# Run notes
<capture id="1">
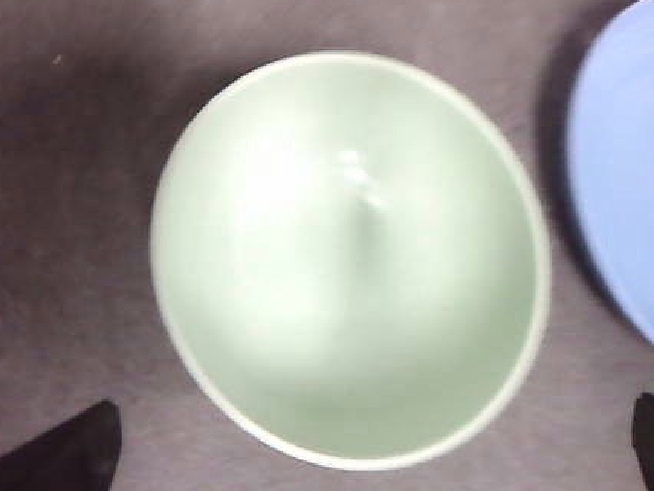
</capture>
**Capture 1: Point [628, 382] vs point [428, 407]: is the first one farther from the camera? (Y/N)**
Y

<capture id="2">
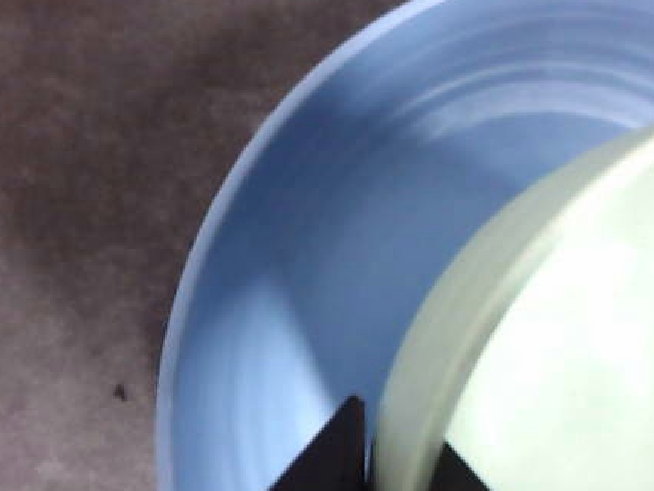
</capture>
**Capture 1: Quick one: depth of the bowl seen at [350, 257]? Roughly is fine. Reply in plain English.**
0.28 m, roughly.

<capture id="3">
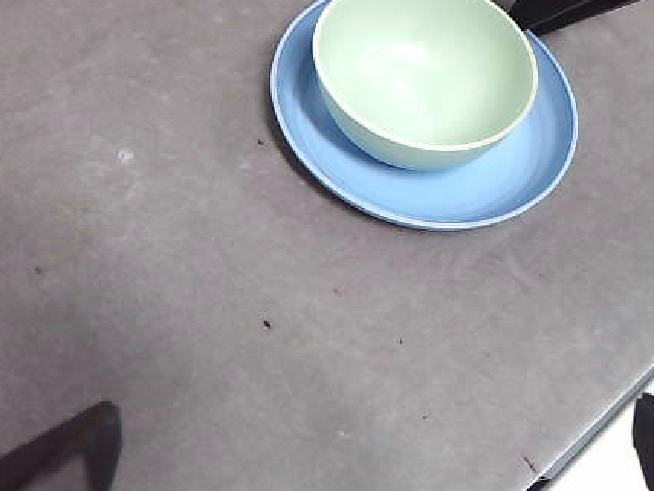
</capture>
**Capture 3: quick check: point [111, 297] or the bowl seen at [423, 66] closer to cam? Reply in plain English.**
I'd say point [111, 297].

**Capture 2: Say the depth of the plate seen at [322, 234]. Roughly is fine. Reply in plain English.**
Close to 0.16 m.

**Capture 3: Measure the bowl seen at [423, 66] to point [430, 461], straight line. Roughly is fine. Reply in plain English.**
About 0.27 m.

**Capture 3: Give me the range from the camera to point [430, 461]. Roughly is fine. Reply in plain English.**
Its depth is about 0.35 m.

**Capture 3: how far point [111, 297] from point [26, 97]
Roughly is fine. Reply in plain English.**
It comes to 0.15 m.

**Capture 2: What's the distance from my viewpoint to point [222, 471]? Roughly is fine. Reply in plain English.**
Around 0.15 m.

